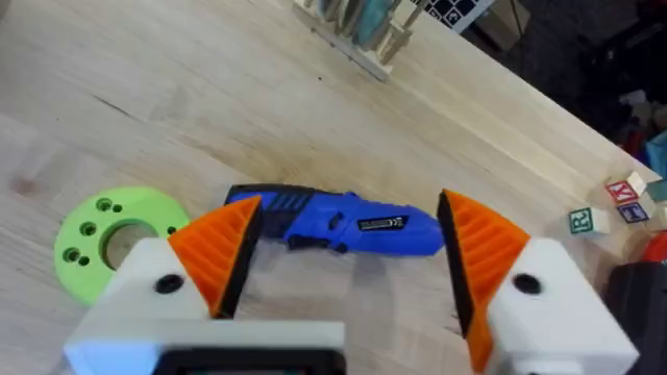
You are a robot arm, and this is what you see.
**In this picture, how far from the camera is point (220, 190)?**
325 mm

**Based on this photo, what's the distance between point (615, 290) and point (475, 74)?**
314 mm

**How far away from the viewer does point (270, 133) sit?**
359 mm

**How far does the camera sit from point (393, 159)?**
405 mm

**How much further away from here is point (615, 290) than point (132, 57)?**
128 mm

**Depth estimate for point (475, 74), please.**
497 mm

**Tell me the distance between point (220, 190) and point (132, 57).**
138 mm

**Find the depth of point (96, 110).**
305 mm

